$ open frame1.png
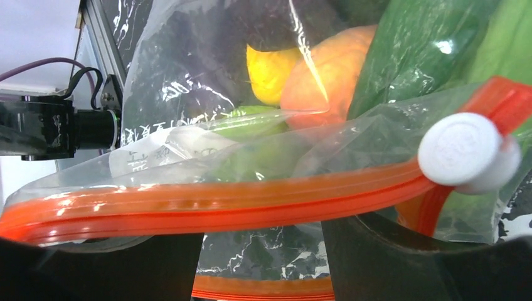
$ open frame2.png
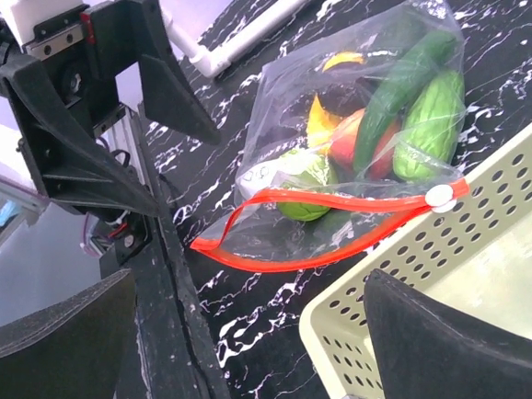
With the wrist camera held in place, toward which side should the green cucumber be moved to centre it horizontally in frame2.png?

Left

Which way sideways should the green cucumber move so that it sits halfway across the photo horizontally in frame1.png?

Left

